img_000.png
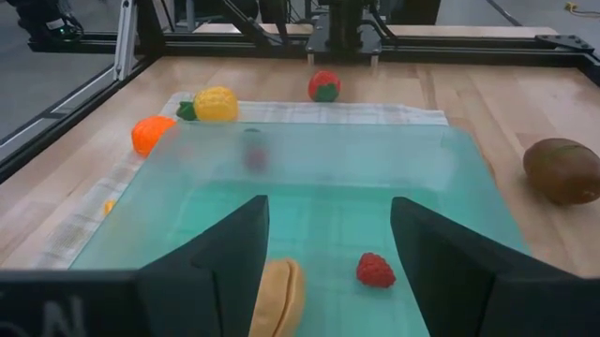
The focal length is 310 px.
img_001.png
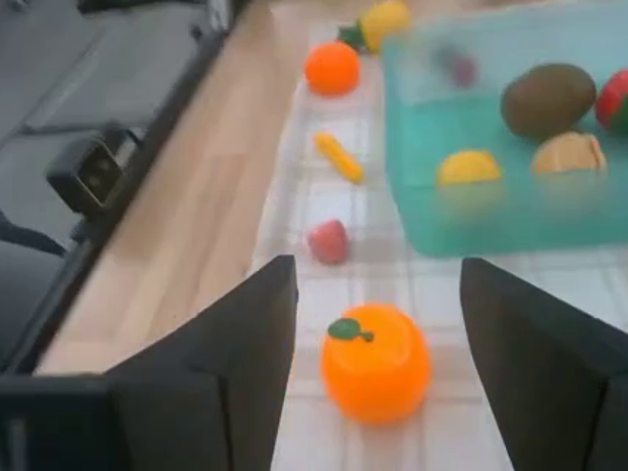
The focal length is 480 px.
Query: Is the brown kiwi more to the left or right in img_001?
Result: Right.
